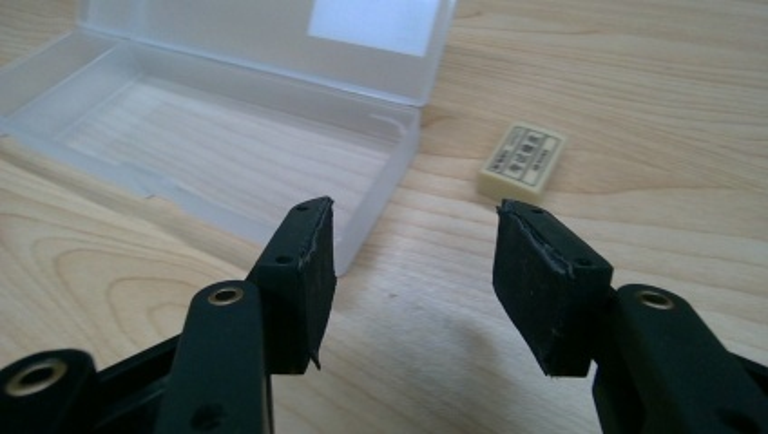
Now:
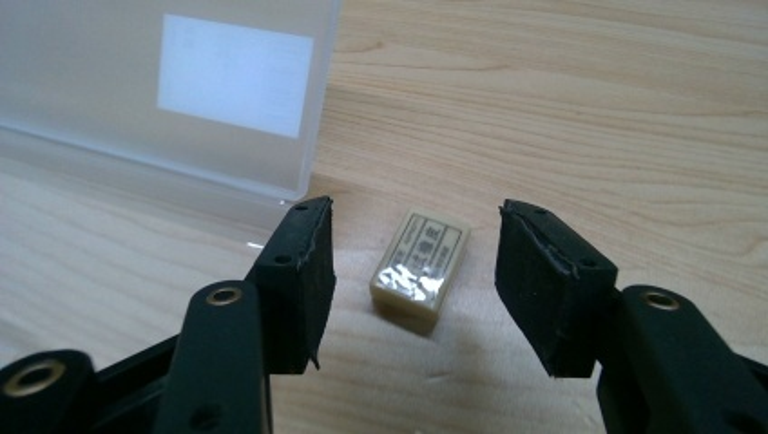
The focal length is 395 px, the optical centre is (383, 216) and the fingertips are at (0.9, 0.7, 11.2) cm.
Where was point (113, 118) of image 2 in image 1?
[270, 43]
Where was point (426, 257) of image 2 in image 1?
[529, 155]
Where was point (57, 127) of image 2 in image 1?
[225, 51]
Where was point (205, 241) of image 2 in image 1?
[337, 145]
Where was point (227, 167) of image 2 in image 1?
[362, 81]
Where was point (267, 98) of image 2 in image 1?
[400, 23]
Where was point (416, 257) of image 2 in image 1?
[520, 155]
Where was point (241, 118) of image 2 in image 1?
[378, 41]
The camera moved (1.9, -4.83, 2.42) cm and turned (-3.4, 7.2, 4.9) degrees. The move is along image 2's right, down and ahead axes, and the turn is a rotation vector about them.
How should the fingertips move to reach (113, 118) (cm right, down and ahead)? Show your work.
Same point in image 1: (270, 43)
Lens distortion: small
Corrected for the turn = (270, 43) rotated by (3.4, -7.2, -4.9) degrees = (193, 18)
Shift in y = 18 - 118 = -100 px
Pixels from centre = 18 - 216 = -198 px
Depth = (focal length · move down - pixels from centre · move ahead) / shift = (395 · (-4.83) - (-198) · 2.42) / (-100) = (-1907.85 - (-479.16)) / (-100) = -1428.69 / (-100) = 14.3 cm
Right of the camera = (x - centre x) · depth / focal length = (113 - 383) · 14.3 / 395 = -9.8 cm
Down from the camera = (y - centre y) · depth / focal length = (118 - 216) · 14.3 / 395 = -3.5 cm
From the fingertips = (right, down, depth) - fingertips = (-9.8, -3.5, 14.3) - (0.9, 0.7, 11.2) = (-10.7, -4.2, 3.1) cm
If I closed now, would that point be between the fingertips? no
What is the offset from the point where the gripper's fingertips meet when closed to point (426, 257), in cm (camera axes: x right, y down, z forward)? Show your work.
Same point in image 1: (529, 155)
Lens distortion: small
Corrected for the turn = (529, 155) rotated by (3.4, -7.2, -4.9) degrees = (470, 124)
Shift in y = 124 - 257 = -133 px
Pixels from centre = 124 - 216 = -92 px
Depth = (focal length · move down - pixels from centre · move ahead) / shift = (395 · (-4.83) - (-92) · 2.42) / (-133) = (-1907.85 - (-222.64)) / (-133) = -1685.21 / (-133) = 12.7 cm
Right of the camera = (x - centre x) · depth / focal length = (426 - 383) · 12.7 / 395 = 1.4 cm
Down from the camera = (y - centre y) · depth / focal length = (257 - 216) · 12.7 / 395 = 1.3 cm
From the fingertips = (right, down, depth) - fingertips = (1.4, 1.3, 12.7) - (0.9, 0.7, 11.2) = (0.5, 0.6, 1.5) cm
If I closed now, would that point be between the fingertips? maybe
